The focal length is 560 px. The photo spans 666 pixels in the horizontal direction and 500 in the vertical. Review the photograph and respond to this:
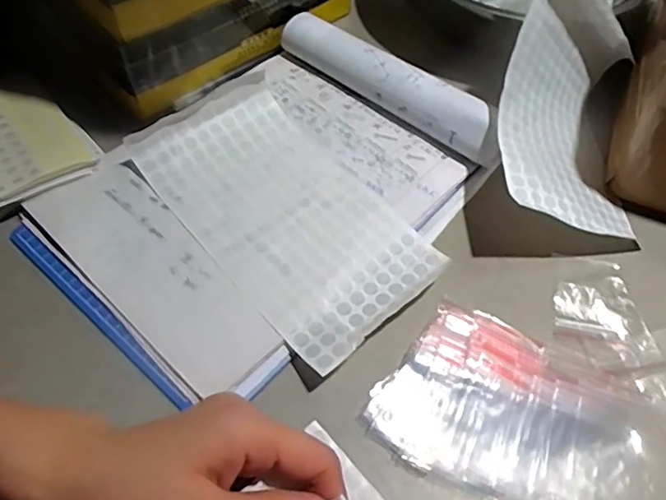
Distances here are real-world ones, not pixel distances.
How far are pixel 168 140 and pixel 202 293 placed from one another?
127mm

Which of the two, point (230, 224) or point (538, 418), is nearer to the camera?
point (538, 418)

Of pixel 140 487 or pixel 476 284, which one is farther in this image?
pixel 476 284

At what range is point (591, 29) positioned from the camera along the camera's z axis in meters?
0.468

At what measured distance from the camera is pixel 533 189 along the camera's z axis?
389mm

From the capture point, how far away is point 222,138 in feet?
1.446

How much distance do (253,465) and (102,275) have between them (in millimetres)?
183

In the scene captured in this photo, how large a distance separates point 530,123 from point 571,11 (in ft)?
0.342

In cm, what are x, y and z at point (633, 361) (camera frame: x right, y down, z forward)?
(19.6, 7.3, 36.7)

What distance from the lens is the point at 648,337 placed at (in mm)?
377

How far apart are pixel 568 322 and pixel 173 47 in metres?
0.350

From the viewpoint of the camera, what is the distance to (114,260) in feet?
1.243

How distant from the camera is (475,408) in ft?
1.098

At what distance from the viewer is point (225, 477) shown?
24.9cm

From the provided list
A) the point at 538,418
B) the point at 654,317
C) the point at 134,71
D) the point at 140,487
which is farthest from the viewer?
the point at 134,71

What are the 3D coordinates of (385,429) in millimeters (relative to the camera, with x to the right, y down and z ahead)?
(30, 105, 329)

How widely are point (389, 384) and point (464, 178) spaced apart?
17.8 cm

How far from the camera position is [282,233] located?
39.7 centimetres

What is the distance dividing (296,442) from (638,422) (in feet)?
0.724

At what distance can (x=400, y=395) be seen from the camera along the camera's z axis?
1.111 feet

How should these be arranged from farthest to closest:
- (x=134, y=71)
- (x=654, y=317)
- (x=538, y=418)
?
(x=134, y=71) → (x=654, y=317) → (x=538, y=418)

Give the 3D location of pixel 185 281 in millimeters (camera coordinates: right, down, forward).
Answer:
(-97, 21, 372)

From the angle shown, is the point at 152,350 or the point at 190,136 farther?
the point at 190,136
